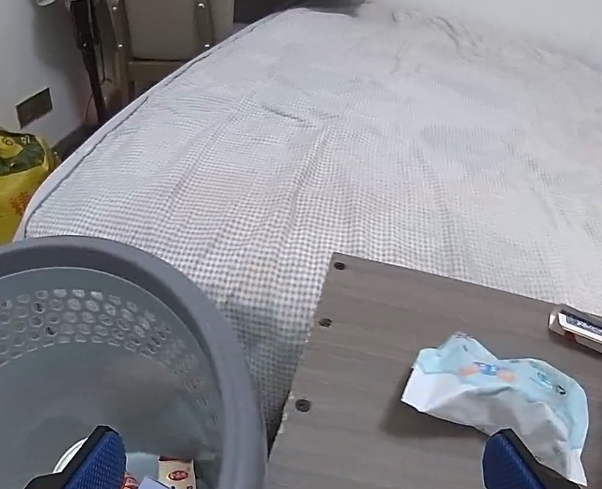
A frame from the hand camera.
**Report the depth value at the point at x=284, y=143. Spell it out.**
Six hundred millimetres.

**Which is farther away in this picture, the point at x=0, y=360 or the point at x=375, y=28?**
The point at x=375, y=28.

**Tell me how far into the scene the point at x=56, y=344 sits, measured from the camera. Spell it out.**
Two hundred ninety millimetres.

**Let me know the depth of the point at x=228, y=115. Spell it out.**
Six hundred fifty-seven millimetres.

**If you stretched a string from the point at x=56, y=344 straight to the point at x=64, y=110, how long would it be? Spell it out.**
One thousand five hundred seven millimetres.

